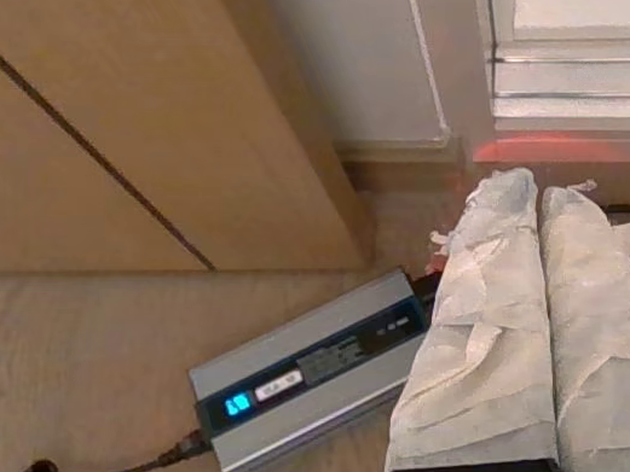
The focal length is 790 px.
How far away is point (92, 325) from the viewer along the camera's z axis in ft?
2.839

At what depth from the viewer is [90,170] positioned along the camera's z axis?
0.653m

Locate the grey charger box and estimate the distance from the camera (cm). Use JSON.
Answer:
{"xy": [307, 369], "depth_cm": 72.4}

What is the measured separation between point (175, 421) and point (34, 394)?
15.8 centimetres

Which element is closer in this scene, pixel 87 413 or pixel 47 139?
pixel 47 139

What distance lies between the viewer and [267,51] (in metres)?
0.514

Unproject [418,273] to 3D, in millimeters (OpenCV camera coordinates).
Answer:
(107, 38, 795)

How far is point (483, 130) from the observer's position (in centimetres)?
77.3

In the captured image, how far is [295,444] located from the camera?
71.1 cm

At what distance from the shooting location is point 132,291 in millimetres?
868

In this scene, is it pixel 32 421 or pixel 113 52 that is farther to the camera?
pixel 32 421

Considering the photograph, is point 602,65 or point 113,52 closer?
point 113,52

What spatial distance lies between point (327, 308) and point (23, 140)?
0.289m

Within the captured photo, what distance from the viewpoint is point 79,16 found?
477 millimetres

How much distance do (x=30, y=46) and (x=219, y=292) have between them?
0.379 m

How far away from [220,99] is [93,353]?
41.1 centimetres

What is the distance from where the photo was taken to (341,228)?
705 millimetres

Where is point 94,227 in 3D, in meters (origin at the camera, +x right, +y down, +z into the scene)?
(-0.194, -0.008, 0.753)
